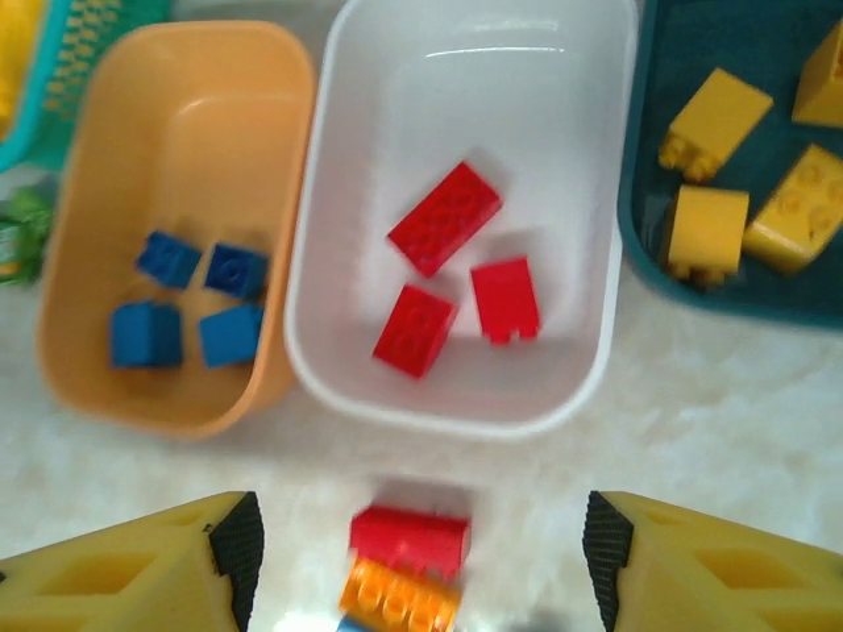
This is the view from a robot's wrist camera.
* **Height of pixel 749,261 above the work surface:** 0.0 cm
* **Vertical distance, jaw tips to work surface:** 21.6 cm
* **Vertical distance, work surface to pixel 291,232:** 6.4 cm
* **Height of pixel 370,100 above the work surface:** 2.0 cm
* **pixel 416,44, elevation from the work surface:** 1.6 cm
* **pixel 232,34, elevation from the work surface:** 6.0 cm
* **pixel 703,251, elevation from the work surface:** 3.8 cm
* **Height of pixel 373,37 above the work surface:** 3.9 cm
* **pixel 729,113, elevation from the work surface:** 3.8 cm
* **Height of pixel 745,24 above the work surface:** 0.0 cm
